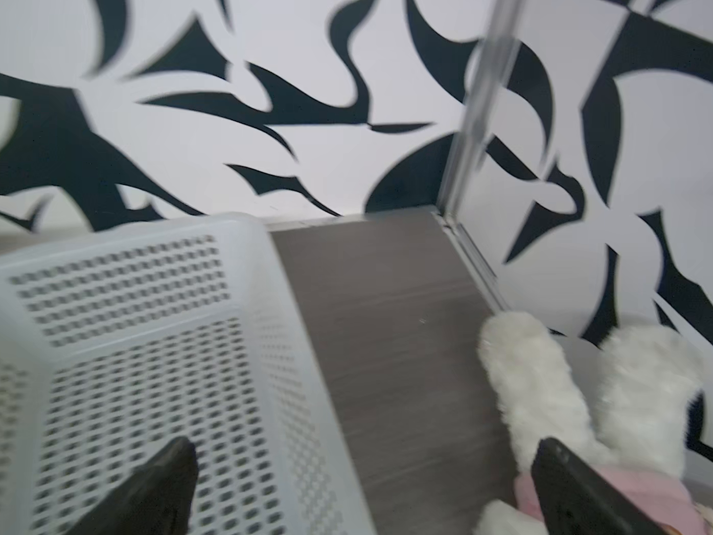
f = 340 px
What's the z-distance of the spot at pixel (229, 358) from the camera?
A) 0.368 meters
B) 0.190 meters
A)
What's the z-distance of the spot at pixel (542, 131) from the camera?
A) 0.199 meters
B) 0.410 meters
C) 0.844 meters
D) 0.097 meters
B)
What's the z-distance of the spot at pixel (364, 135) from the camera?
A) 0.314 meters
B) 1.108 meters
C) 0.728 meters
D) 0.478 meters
D)
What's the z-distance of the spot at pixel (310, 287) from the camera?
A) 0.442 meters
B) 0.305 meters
A)
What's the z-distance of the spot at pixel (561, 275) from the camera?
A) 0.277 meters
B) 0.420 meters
B)
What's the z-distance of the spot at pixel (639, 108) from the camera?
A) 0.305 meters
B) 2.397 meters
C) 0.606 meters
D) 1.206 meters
A)
